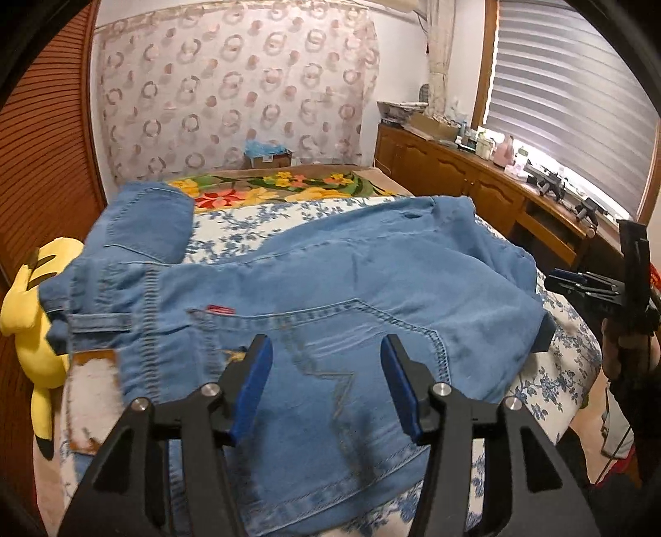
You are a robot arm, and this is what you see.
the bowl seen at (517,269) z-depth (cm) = no bowl in this image
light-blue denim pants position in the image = (331,289)
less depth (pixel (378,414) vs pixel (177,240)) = pixel (378,414)
